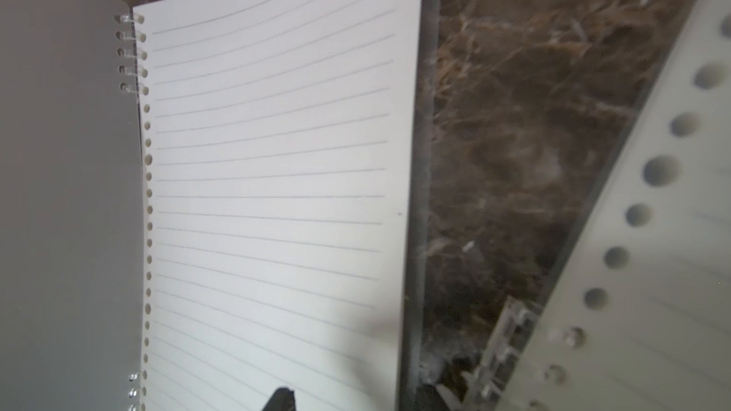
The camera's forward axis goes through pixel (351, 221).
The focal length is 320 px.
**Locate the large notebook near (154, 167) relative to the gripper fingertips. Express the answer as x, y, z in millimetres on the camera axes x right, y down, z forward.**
(-123, -81, 101)

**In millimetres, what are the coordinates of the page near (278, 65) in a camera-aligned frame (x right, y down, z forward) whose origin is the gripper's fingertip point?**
(-34, -114, 46)

